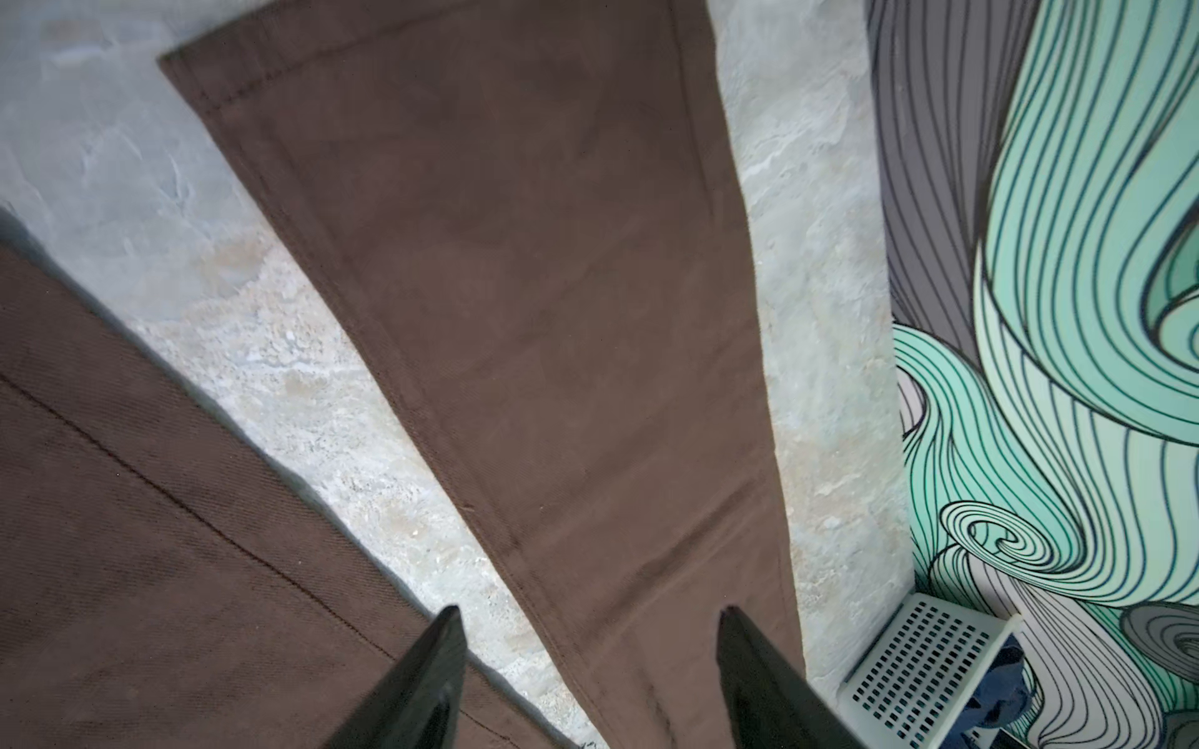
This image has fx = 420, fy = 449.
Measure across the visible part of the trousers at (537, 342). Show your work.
True size ≈ 22.4 cm
Opposite edges: (406, 429), (743, 208)
Size in pixels = √((743 − 406)² + (429 − 208)²) = 403 px
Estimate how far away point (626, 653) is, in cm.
31.4
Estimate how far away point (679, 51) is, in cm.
20.9
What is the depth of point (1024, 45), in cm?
24.6
